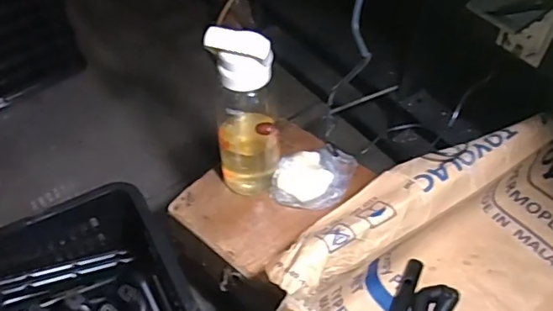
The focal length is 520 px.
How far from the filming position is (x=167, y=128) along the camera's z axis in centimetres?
119.9

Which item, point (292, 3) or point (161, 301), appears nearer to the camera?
point (161, 301)

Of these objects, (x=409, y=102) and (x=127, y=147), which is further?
(x=127, y=147)

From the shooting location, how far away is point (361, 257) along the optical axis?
641 millimetres

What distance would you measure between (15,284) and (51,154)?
1.587 ft

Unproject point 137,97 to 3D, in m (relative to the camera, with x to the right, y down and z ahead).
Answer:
(-0.338, -0.140, 1.269)

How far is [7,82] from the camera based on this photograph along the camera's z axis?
1227 millimetres

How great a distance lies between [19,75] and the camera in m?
1.235

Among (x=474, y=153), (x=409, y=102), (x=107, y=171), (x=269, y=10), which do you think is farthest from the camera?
(x=269, y=10)

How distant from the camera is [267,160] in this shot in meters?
0.780

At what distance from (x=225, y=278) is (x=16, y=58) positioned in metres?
0.785

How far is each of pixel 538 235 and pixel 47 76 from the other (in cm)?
111.5

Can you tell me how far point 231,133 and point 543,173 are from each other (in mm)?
511

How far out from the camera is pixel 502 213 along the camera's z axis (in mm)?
800

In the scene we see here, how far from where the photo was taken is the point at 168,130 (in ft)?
3.915

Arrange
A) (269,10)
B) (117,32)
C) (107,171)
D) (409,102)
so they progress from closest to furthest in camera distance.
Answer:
(409,102), (107,171), (269,10), (117,32)

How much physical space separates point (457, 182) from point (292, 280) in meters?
0.259

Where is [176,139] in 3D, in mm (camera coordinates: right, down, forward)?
(-224, -37, 1173)

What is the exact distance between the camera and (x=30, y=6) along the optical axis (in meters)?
1.164

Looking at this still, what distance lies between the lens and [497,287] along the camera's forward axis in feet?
2.368

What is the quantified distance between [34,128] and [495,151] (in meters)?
0.998

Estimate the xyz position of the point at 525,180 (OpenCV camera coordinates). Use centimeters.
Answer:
(39.7, 4.0, 83.4)

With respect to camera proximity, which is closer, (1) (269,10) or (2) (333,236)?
(2) (333,236)
